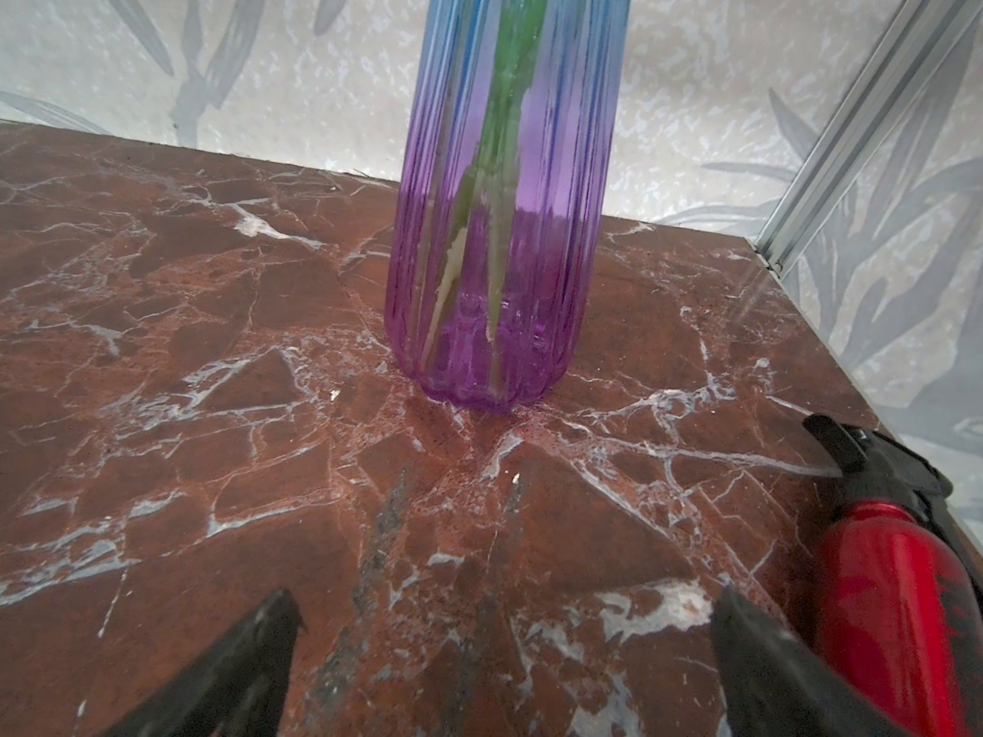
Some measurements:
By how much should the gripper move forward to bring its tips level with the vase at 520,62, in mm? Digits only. 98
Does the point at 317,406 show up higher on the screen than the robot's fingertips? yes
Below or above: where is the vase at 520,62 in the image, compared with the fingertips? above
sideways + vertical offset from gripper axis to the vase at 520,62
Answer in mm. 9 right / 110 up
